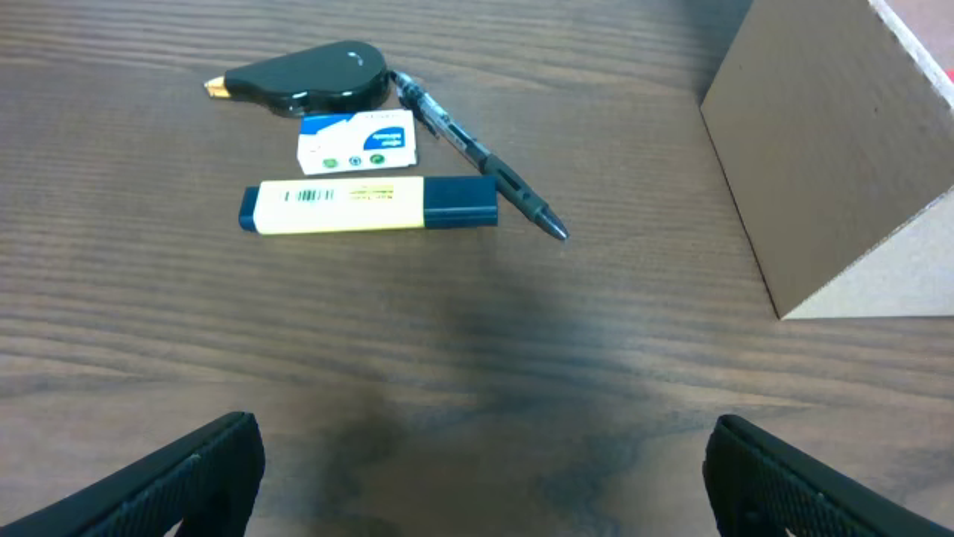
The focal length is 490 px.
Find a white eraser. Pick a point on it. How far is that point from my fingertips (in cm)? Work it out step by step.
Where the fingertips would meet: pixel (476, 440), depth ≈ 9.5 cm
White eraser: pixel (349, 142), depth ≈ 23.3 cm
Forward = object depth - fingertip depth = 23.3 - 9.5 = 13.8 cm
Right of the fingertips ≈ -6.2 cm
Down from the fingertips ≈ -9.5 cm
Straight-line distance = √(forward² + right² + down²) = √(13.8² + (-6.2)² + (-9.5)²) = 17.9 cm
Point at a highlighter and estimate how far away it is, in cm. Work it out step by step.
Pixel: (309, 206)
Opposite edges: (240, 208), (496, 199)
Size in pixels = √((496 - 240)² + (208 - 199)²) = 256 px
True size ≈ 11.5 cm
Depth = focal length × true size / size in pixels = 490 × 11.5 / 256 = 22.0 cm
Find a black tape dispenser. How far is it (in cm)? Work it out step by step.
Pixel: (322, 79)
Opposite edges: (206, 87), (387, 73)
Size in pixels = √((387 - 206)² + (87 - 73)²) = 182 px
True size ≈ 10.0 cm
Depth = focal length × true size / size in pixels = 490 × 10.0 / 182 = 26.9 cm
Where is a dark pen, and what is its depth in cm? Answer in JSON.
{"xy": [419, 102], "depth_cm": 25.9}
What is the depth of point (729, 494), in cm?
8.7
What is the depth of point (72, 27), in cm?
29.7
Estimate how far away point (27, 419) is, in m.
0.179
